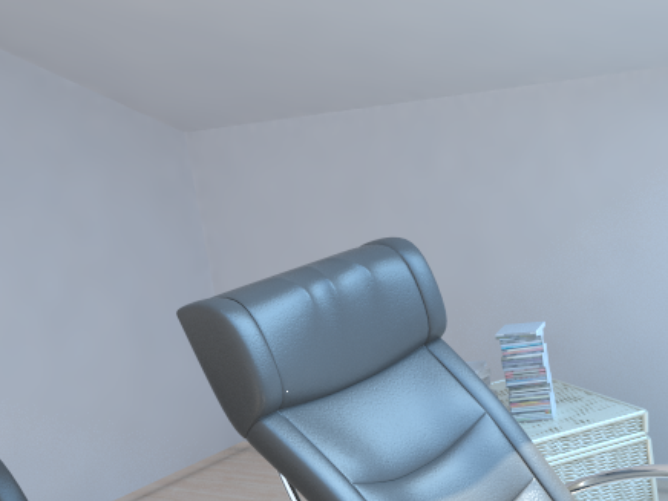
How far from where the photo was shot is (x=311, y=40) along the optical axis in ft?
15.8

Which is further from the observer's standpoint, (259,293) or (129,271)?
(129,271)

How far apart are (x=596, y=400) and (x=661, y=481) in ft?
2.32

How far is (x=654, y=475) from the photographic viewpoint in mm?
3228

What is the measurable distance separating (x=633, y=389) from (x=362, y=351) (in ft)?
6.33

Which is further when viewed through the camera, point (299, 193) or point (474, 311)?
point (299, 193)

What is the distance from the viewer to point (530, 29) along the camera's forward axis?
14.6ft

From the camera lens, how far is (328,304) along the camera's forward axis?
10.6ft

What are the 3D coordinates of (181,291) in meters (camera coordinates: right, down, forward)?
(-0.69, 0.19, 6.09)

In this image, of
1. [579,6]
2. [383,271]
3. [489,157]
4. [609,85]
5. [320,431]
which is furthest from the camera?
[489,157]

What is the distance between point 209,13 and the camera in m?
4.72

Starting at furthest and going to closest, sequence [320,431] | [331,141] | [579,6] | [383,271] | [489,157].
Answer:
[331,141] > [489,157] > [579,6] > [383,271] > [320,431]

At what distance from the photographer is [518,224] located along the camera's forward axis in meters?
5.09

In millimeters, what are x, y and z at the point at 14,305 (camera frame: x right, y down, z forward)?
(-1283, 221, 5404)

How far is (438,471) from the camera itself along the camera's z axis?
3.22 meters

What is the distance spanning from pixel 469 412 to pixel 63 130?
2.83 m

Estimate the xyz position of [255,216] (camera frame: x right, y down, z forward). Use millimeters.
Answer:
(-346, -146, 5961)

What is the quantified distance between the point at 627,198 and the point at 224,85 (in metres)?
1.65

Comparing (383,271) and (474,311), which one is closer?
(383,271)

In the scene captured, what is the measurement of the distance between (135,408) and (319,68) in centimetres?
176

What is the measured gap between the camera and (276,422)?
303 centimetres

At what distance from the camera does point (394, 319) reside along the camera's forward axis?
339 centimetres

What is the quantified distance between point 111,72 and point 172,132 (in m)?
0.65
